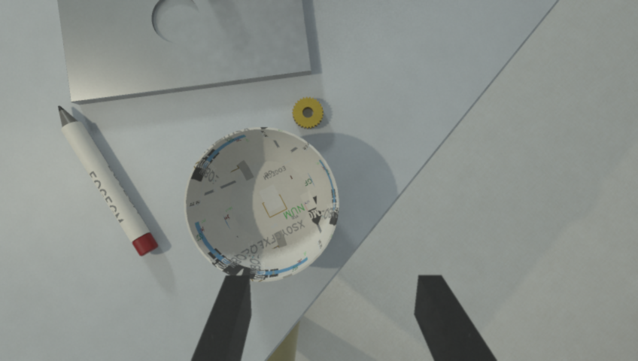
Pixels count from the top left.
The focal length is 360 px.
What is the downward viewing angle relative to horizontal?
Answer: roughly 89 deg
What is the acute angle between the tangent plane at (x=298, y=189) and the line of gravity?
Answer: roughly 90 deg
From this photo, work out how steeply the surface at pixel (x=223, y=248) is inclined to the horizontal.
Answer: roughly 67 deg
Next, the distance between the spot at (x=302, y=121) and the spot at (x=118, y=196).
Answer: roughly 14.7 centimeters
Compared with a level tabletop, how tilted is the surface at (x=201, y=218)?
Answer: roughly 72 deg
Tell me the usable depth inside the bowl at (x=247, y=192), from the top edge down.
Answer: roughly 4.1 centimeters
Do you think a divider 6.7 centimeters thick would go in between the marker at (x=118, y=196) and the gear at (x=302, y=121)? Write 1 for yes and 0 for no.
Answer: 1
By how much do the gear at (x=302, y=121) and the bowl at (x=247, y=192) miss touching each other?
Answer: roughly 2.3 centimeters
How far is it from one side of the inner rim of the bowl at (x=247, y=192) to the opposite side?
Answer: roughly 9.6 centimeters
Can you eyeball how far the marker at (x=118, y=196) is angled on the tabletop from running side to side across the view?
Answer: roughly 58 deg
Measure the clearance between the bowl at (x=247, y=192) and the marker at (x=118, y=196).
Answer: roughly 5.0 centimeters
